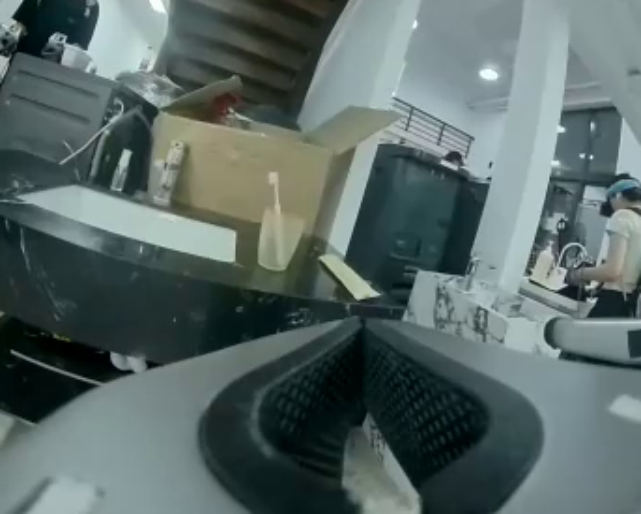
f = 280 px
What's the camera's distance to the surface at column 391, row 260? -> Approximately 54 inches.
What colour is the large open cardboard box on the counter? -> The cardboard box is brown.
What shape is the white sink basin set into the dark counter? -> Roughly rectangular.
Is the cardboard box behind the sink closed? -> No, its flaps are open.
